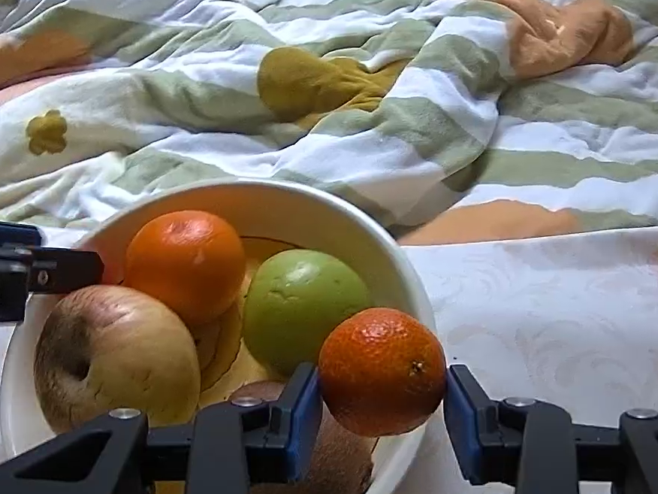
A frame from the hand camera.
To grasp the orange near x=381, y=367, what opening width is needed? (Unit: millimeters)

The real-world width of the orange near x=381, y=367 is close to 30mm.

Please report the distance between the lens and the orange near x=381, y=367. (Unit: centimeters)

From where the picture was taken, the orange near x=381, y=367 is about 12.3cm away.

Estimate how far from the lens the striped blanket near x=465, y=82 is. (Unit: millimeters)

The distance between the lens and the striped blanket near x=465, y=82 is 596mm.

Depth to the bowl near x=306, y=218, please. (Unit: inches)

The distance from the camera to the bowl near x=306, y=218 is 10.6in.

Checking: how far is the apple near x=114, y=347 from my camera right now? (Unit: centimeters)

The camera sees the apple near x=114, y=347 at a depth of 17.9cm.

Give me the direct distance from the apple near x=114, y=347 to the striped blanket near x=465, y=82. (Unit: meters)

The real-world distance between the apple near x=114, y=347 and the striped blanket near x=465, y=82 is approximately 0.505m.

